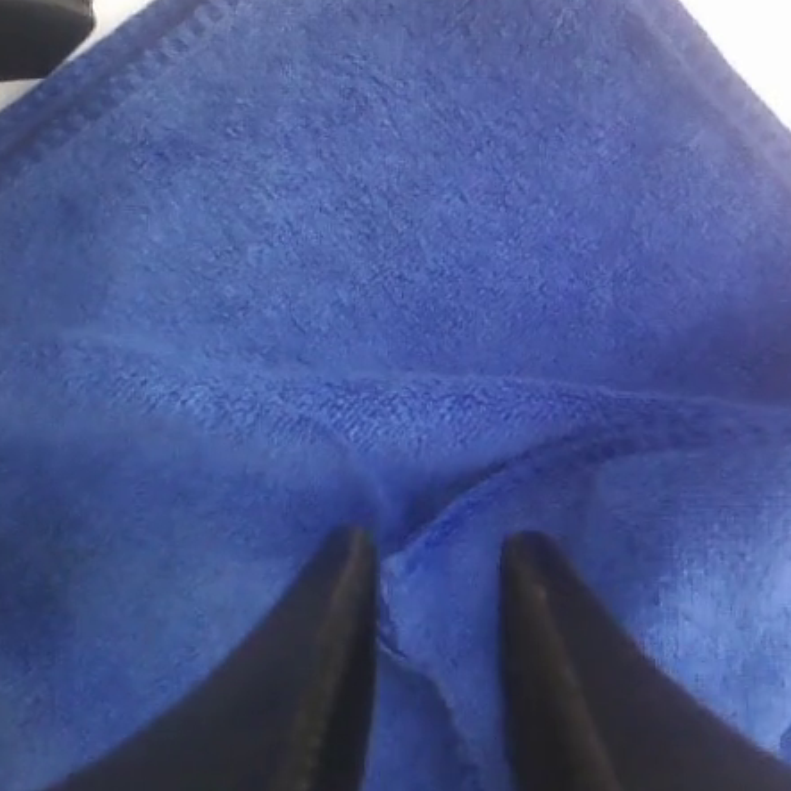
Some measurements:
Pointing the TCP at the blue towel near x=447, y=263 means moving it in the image up.
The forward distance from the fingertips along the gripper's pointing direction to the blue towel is 2.6 in.
